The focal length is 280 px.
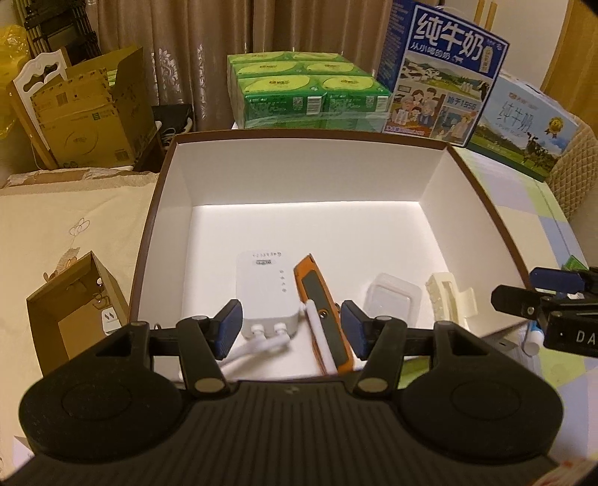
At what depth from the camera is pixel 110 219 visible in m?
0.679

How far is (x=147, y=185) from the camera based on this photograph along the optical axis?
0.758m

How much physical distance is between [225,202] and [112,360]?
0.311 m

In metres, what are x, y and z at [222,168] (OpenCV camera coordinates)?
(-0.081, -0.080, 0.311)

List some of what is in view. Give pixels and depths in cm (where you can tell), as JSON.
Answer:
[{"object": "clear plastic case", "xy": [392, 299]}, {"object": "orange utility knife", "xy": [321, 310], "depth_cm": 27.1}, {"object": "small open cardboard box", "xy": [71, 310], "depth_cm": 49.1}]

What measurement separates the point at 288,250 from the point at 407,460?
0.981 ft

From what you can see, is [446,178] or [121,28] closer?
[446,178]

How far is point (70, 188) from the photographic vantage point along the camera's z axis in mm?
742

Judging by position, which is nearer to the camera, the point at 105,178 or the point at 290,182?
the point at 290,182

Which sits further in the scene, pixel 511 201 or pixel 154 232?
pixel 511 201

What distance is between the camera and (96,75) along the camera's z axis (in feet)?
1.945

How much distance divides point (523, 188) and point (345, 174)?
48.1cm

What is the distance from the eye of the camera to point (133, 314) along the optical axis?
157mm

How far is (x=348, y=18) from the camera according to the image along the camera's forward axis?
0.990 m

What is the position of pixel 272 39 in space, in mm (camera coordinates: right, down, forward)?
(-92, -924, 1067)

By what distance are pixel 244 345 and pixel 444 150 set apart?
0.335 metres

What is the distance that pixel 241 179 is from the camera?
0.330 metres

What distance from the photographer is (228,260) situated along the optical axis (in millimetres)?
318
